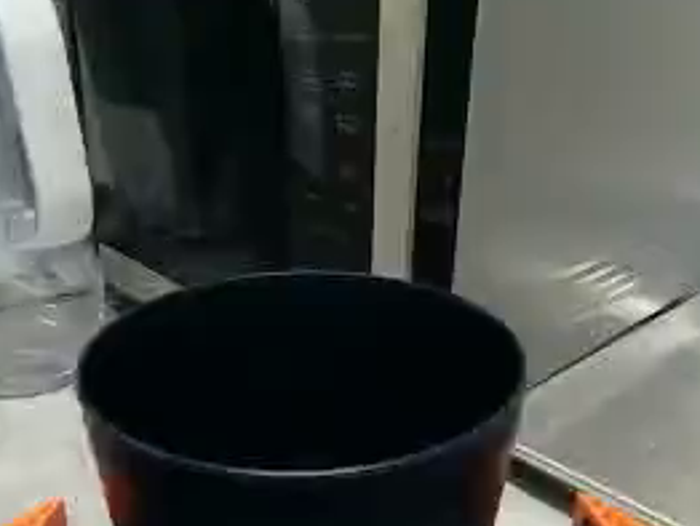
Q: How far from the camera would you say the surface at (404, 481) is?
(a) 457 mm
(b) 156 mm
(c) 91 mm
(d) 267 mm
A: c
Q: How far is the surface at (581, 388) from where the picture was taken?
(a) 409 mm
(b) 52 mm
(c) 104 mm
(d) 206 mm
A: a
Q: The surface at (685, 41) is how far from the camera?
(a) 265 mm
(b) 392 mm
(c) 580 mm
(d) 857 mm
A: b
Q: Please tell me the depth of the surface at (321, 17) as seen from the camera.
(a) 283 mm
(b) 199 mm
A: a
